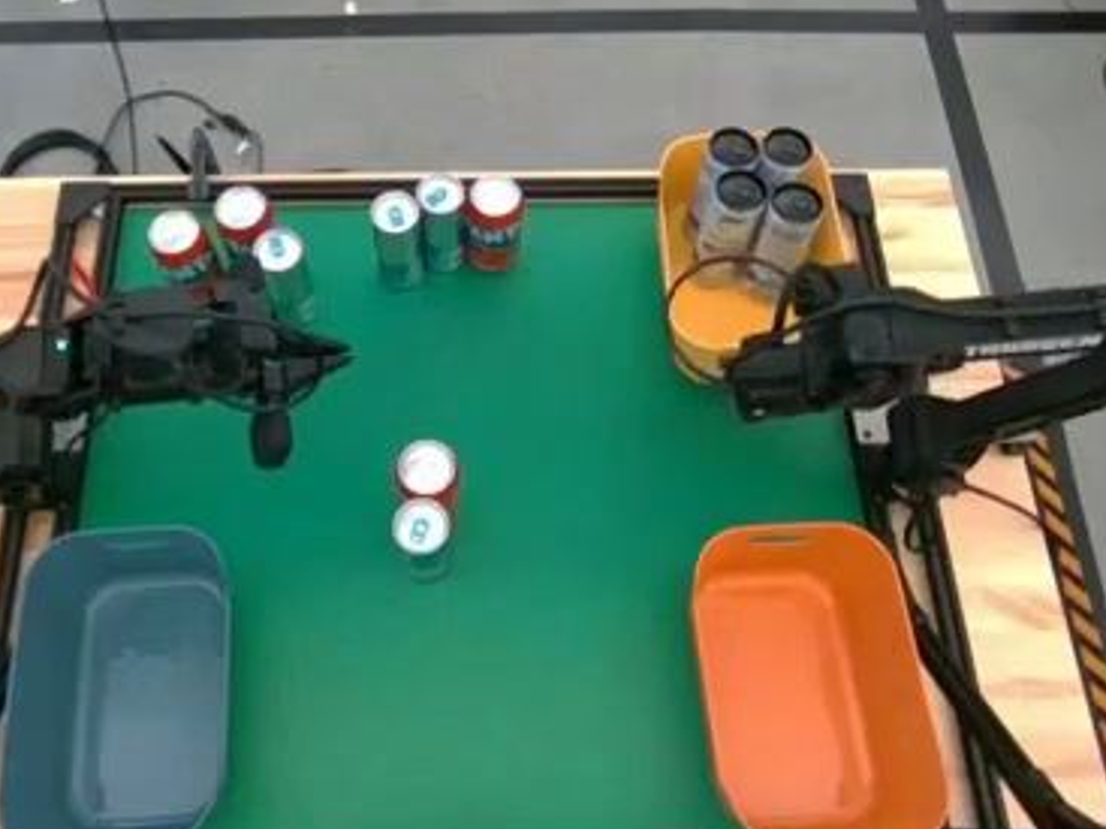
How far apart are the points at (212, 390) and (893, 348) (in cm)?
54.3
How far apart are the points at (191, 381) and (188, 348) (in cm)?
2.8
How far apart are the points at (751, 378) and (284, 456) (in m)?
0.396
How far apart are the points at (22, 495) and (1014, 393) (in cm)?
92.4
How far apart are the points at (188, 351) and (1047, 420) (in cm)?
73.7
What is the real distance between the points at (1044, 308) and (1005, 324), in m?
0.029
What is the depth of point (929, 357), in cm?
70.0
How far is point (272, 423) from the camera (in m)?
0.802
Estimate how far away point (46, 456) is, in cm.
92.5
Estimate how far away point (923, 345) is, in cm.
69.9
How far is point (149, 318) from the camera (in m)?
0.735
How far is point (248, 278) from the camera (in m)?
0.856
